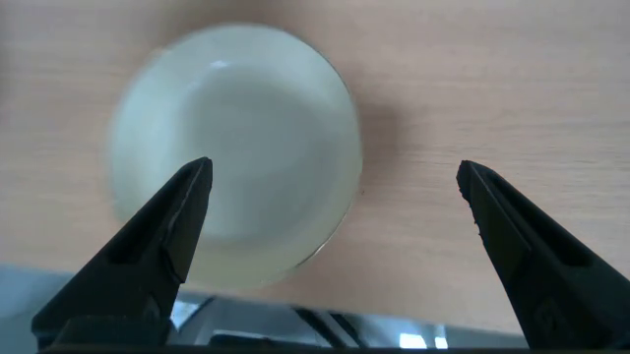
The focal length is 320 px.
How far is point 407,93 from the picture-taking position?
21.1cm

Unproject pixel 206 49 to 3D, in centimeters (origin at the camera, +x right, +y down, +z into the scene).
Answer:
(-7.1, -8.3, 21.1)

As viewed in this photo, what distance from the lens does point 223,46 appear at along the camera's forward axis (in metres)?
0.211

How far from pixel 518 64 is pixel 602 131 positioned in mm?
65

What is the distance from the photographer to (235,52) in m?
0.212

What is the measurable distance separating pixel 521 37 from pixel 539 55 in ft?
0.054

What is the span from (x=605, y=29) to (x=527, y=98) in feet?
0.206

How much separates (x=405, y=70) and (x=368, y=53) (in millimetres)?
27

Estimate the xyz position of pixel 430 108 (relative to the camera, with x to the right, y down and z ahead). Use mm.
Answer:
(75, -43, 208)

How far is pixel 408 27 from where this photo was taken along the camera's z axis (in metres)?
0.215

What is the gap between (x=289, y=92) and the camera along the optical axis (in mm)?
216

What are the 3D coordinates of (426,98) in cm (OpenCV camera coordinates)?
(7.3, -5.0, 20.9)

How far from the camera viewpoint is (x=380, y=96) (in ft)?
0.700

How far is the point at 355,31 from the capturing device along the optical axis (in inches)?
8.64

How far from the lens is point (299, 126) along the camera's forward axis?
8.40 inches

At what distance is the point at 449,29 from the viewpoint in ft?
0.695

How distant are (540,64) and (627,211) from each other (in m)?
0.101

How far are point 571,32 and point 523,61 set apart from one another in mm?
33
